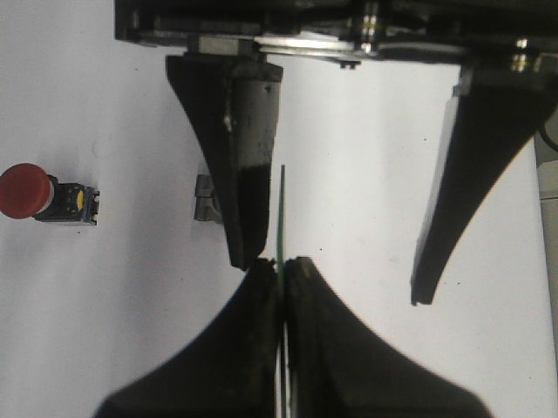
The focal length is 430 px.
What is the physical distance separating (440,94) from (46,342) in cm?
37.2

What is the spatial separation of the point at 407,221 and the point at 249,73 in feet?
0.788

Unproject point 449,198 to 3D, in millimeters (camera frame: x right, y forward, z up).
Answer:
(46, 115, -2)

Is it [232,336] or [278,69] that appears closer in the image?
[232,336]

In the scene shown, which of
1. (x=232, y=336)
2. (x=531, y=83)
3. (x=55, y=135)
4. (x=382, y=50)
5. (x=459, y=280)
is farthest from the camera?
(x=55, y=135)

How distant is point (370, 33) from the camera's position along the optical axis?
4.85 inches

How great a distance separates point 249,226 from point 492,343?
0.821 ft

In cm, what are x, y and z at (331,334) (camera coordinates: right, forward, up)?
(0.9, 7.4, -2.5)

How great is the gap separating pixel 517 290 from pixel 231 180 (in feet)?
0.895

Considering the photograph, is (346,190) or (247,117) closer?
(247,117)

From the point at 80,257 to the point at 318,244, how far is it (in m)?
0.194

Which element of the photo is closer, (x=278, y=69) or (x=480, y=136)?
(x=480, y=136)

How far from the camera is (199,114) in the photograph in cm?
12.5

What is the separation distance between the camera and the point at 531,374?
300 millimetres

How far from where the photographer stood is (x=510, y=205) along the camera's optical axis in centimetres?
32.6

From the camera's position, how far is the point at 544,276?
1.029 feet

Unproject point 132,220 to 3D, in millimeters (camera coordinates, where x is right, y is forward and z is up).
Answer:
(-121, 354, -26)

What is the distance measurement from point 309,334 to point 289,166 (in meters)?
0.278

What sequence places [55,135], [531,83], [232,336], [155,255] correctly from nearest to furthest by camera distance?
[232,336] < [531,83] < [155,255] < [55,135]

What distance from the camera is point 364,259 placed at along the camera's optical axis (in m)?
0.329

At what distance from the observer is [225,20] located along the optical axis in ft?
0.409

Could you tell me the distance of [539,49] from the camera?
94 mm

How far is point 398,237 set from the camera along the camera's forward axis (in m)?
0.330
